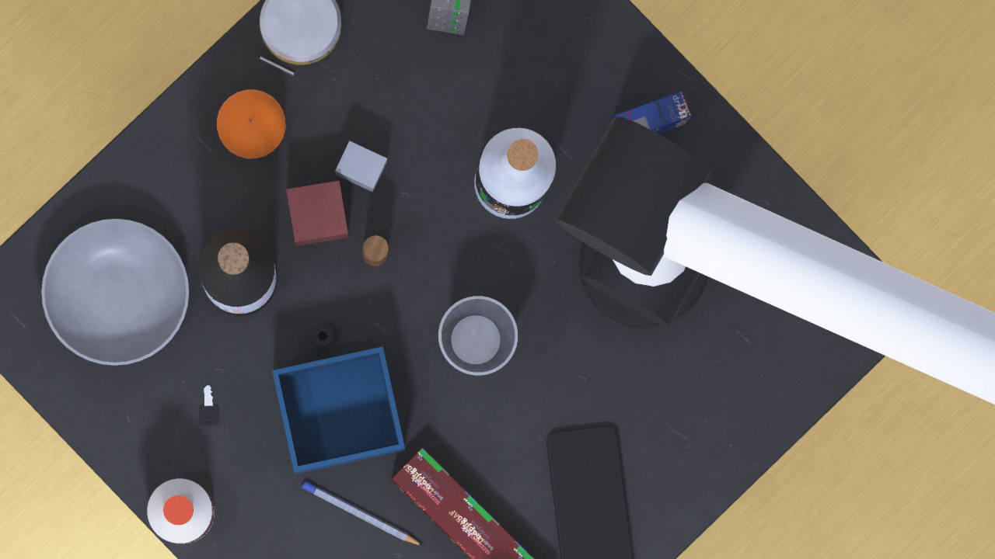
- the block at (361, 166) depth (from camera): 4.4 metres
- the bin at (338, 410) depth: 4.4 metres
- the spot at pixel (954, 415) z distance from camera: 5.4 metres
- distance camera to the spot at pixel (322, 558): 4.4 metres
